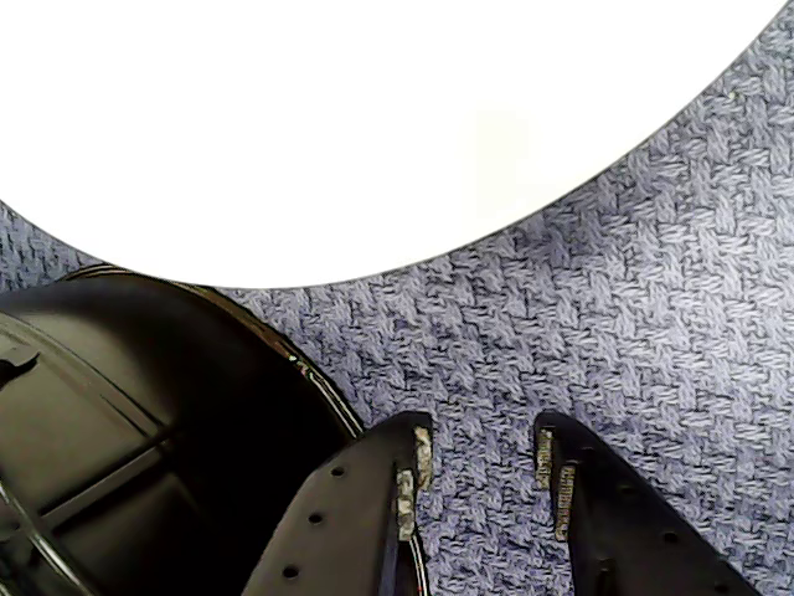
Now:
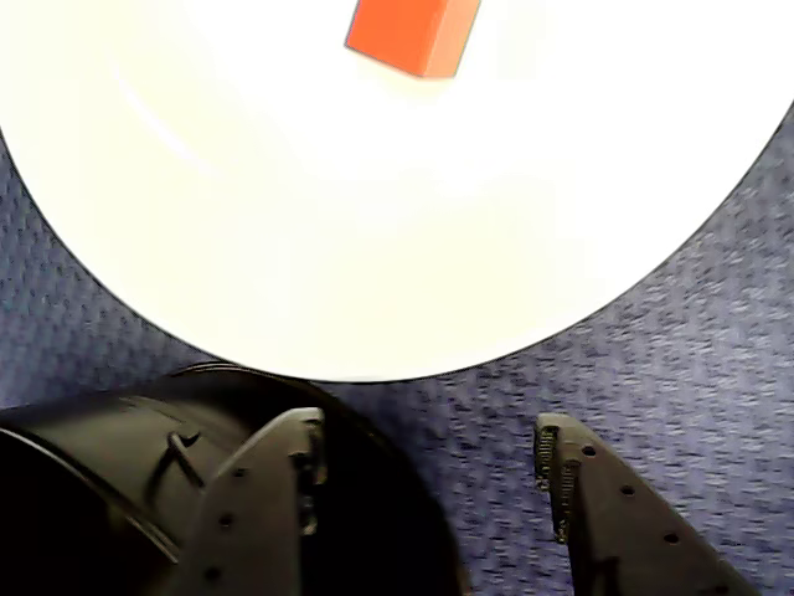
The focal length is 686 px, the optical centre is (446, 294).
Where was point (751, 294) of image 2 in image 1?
out of view
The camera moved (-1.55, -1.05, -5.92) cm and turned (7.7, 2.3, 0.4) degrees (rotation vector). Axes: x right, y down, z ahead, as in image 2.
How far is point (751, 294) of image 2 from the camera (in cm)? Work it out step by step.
Match in image 1: out of view, so can't triangulate
Depth by eye ≈ 16.5 cm
